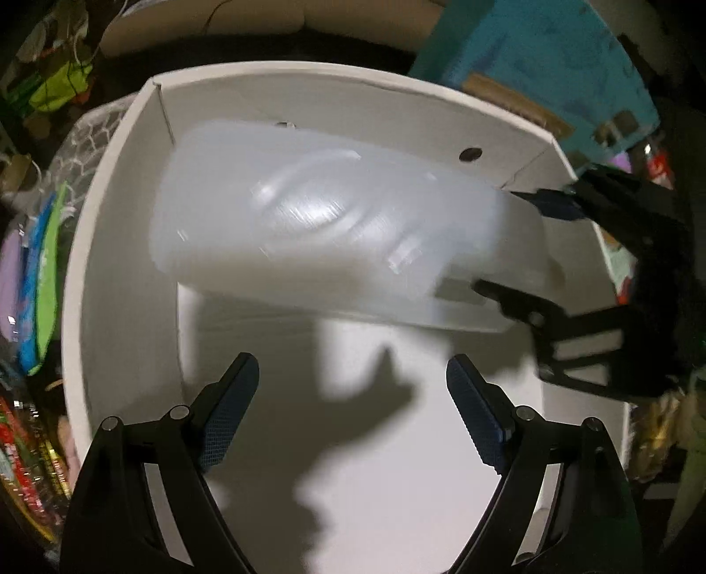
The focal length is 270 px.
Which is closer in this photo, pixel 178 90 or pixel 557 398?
pixel 178 90

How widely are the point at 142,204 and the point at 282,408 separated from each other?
14.0cm

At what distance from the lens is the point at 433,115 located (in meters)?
0.15

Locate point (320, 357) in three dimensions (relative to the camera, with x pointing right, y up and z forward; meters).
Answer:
(-0.020, -0.047, 0.169)

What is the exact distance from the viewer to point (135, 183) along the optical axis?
89 millimetres

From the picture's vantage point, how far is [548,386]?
0.20 metres

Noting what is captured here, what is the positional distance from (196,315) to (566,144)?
0.38 metres

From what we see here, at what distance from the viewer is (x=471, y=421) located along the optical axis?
0.08m

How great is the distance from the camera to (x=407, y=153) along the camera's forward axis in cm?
19.2

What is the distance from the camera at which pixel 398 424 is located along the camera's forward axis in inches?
6.64

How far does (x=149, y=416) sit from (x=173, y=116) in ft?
0.52

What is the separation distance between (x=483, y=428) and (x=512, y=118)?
0.711ft

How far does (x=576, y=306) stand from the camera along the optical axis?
174mm

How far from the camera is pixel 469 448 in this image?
176mm

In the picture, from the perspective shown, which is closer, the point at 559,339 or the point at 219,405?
the point at 219,405

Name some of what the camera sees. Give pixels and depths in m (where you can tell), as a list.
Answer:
- white box (309,73): 0.113 m
- translucent white plastic jug (309,212)
- mesh basket (91,138)
- teal carton (552,58)

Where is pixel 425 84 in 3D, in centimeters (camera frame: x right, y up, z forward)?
(4.7, 12.7, 13.4)

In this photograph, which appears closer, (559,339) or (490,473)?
(559,339)
